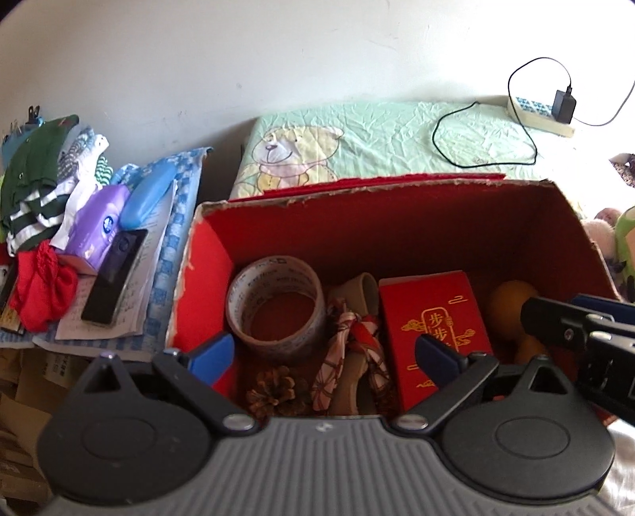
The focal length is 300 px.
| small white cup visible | No |
